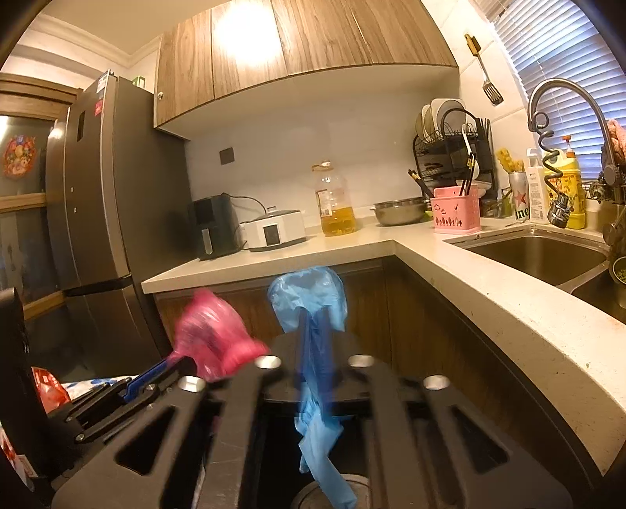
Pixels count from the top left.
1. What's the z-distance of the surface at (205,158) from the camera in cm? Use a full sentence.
Relative to the camera, the surface at (205,158) sits at a depth of 126.9 cm.
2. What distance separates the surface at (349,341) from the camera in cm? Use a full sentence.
The camera is separated from the surface at (349,341) by 9.6 cm.
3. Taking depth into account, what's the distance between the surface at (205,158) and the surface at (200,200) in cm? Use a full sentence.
The segment joining the surface at (205,158) and the surface at (200,200) has a length of 37.1 cm.
